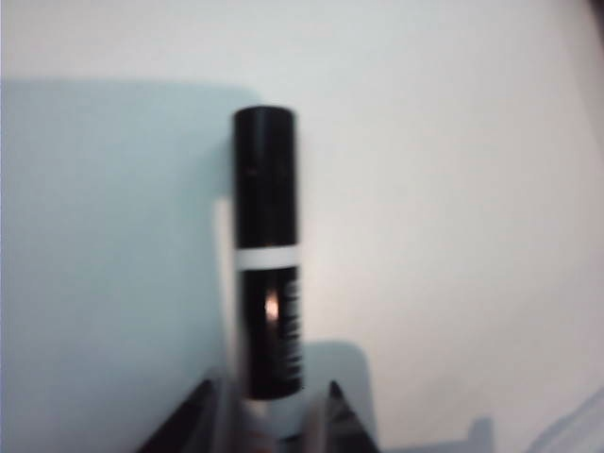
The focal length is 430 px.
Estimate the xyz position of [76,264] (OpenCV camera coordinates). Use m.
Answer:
(-0.053, 0.008, 0.098)

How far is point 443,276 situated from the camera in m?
0.11

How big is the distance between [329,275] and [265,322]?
0.03 meters

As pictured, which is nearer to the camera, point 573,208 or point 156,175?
point 156,175

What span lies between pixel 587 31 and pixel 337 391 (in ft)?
0.40

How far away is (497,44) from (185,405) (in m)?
0.12

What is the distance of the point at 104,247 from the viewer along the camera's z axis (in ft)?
0.33

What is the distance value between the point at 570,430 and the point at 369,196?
3.39 inches

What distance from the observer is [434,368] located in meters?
0.11

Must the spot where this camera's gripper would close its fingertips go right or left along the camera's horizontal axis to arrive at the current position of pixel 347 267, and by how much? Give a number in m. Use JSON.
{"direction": "right", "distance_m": 0.019}

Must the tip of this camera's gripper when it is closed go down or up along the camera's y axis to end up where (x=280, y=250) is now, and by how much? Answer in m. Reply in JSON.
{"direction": "up", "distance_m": 0.033}

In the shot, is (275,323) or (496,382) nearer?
(275,323)

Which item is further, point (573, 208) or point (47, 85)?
point (573, 208)

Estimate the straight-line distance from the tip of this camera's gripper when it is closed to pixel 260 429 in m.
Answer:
0.008

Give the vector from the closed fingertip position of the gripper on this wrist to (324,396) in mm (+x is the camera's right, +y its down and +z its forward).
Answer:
(13, 4, 12)

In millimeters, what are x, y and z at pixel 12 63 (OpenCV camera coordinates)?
(-67, -37, 96)

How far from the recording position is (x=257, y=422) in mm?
96

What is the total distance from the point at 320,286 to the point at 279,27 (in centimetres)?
6.5

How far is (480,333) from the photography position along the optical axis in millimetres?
116

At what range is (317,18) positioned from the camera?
0.11 meters

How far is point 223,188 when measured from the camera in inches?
4.09

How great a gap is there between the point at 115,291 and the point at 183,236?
0.02 metres

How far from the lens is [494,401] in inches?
4.55

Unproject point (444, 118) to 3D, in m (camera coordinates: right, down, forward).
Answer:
(0.036, -0.029, 0.115)

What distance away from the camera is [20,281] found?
0.10m
